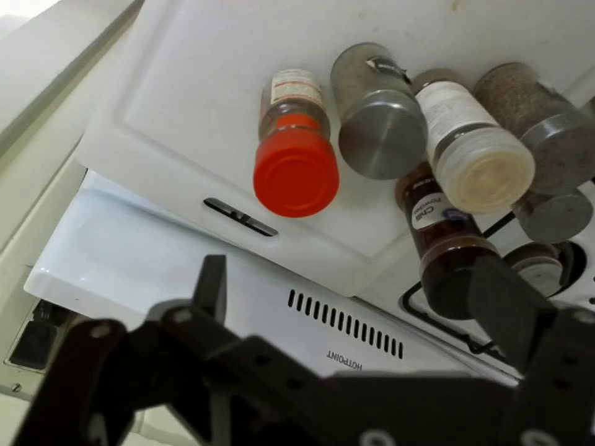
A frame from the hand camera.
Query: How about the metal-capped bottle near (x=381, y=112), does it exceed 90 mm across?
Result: no
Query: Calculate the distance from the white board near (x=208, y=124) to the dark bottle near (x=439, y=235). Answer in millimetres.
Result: 177 mm
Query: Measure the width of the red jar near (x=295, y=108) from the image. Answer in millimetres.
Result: 37 mm
